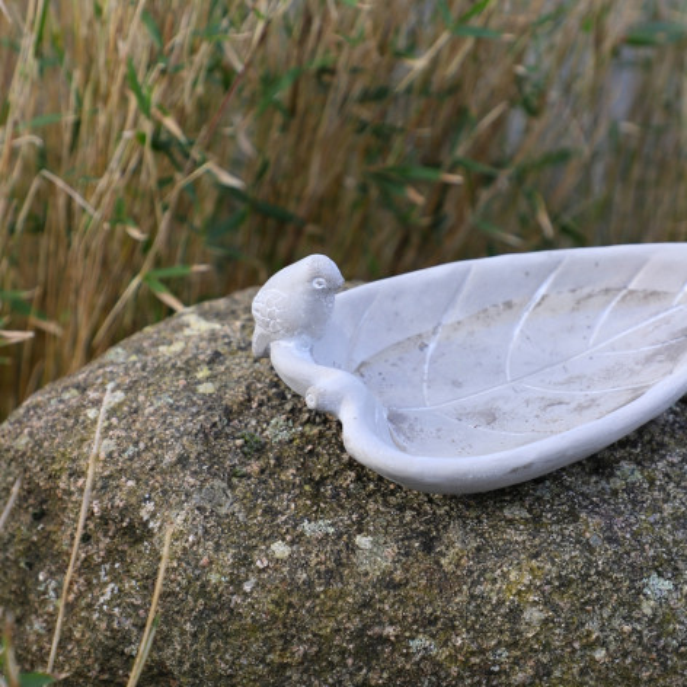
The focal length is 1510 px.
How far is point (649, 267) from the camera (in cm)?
90.9
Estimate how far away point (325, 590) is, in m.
0.778
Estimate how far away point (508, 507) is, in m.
0.805
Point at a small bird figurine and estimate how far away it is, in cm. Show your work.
Location: (296, 303)
Opposite edges: (253, 354), (332, 262)
Size in the image = sqrt((332 - 253)^2 + (354 - 262)^2) = 121 px
True size ≈ 6.5 cm
Depth = focal length * true size / size in the image = 1510 * 6.5 / 121 = 81.1 cm
